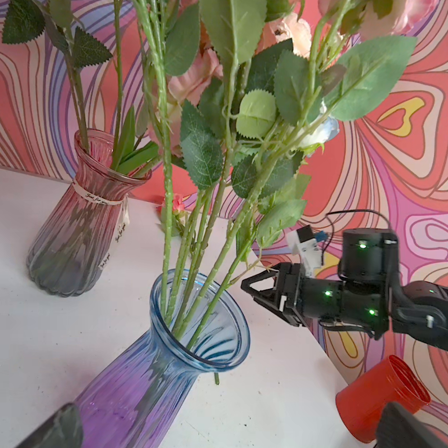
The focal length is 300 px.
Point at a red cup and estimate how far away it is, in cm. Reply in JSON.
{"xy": [390, 383], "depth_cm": 59.3}
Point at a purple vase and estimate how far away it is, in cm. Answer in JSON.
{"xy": [128, 403], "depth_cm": 28.1}
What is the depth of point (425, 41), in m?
0.754
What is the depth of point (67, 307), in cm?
44.7
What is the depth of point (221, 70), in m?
0.192
